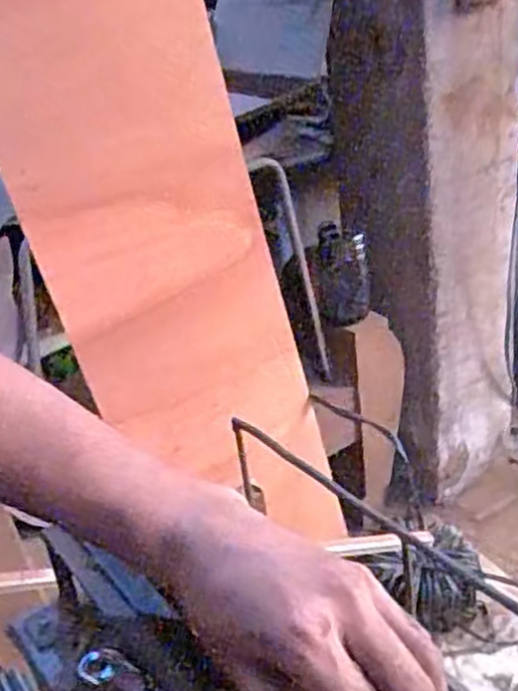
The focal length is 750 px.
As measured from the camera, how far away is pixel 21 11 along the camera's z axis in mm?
962

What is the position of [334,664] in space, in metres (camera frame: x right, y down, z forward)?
(0.028, 0.116, 0.263)

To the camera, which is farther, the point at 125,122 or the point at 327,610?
the point at 125,122

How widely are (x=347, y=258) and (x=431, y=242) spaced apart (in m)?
0.18

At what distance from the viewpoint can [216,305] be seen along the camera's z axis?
1.15 m

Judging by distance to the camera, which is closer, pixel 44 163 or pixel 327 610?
pixel 327 610

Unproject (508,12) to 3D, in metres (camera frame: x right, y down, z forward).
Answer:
(0.388, -0.513, 1.154)

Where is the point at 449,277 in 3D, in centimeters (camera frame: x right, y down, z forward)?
(35.8, -12.6, 137.6)

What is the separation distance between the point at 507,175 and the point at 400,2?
36.1cm

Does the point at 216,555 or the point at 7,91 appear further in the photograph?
the point at 7,91

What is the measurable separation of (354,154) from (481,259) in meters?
0.32

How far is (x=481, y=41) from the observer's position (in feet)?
3.91

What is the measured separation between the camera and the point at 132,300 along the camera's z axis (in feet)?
3.73

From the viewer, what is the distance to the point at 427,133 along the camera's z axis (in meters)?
1.22

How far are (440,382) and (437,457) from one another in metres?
0.20

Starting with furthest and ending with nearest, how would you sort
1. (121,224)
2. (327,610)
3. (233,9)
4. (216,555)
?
(233,9), (121,224), (216,555), (327,610)

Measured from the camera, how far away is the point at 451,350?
1.41m

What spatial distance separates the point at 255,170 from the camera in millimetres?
1247

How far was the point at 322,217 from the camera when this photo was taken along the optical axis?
1.32 meters

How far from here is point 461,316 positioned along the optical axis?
140.9 centimetres

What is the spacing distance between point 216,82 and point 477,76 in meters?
0.45

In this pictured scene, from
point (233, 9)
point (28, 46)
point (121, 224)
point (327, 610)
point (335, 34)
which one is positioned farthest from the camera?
point (233, 9)

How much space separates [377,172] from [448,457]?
2.021ft
